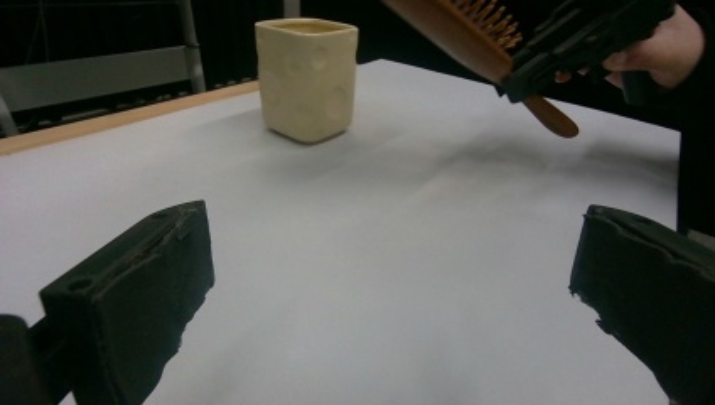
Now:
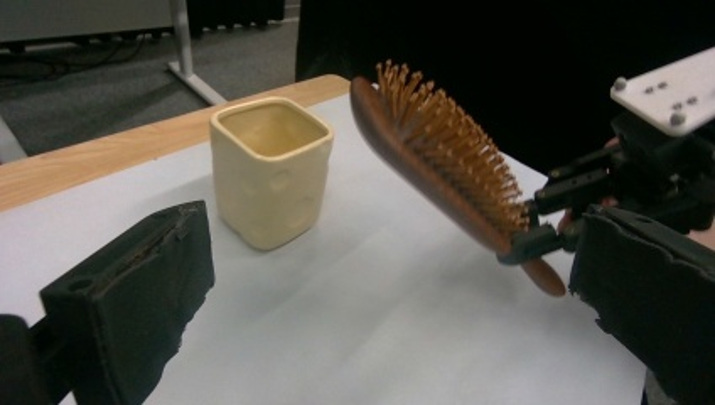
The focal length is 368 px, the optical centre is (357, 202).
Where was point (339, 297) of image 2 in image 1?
[380, 167]
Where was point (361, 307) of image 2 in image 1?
[401, 172]
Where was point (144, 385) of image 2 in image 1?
on the gripper
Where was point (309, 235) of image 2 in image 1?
[345, 136]
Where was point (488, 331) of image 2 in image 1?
[520, 182]
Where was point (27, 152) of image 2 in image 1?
hidden
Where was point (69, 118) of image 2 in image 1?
hidden
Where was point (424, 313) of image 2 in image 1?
[458, 173]
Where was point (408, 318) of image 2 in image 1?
[445, 176]
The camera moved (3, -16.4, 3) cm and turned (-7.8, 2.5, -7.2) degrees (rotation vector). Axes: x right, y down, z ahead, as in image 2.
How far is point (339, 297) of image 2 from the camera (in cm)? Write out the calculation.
Same point in image 1: (380, 167)
Lens distortion: small
Without the rotation = (380, 167) rotated by (7.8, -2.5, 7.2) degrees = (372, 118)
Disparity in y = 118 - 297 = -179 px
Pixels from centre = 118 - 202 = -84 px
Depth = (focal length × move down - pixels from centre × move ahead) / disparity = (368 × (-16.4) - (-84) × 3) / (-179) = (-6035.2 - (-252)) / (-179) = -5783.2 / (-179) = 32.3 cm
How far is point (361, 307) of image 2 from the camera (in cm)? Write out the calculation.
Same point in image 1: (401, 172)
Lens distortion: small
Without the rotation = (401, 172) rotated by (7.8, -2.5, 7.2) degrees = (392, 126)
Disparity in y = 126 - 307 = -181 px
Pixels from centre = 126 - 202 = -76 px
Depth = (focal length × move down - pixels from centre × move ahead) / disparity = (368 × (-16.4) - (-76) × 3) / (-181) = (-6035.2 - (-228)) / (-181) = -5807.2 / (-181) = 32.1 cm
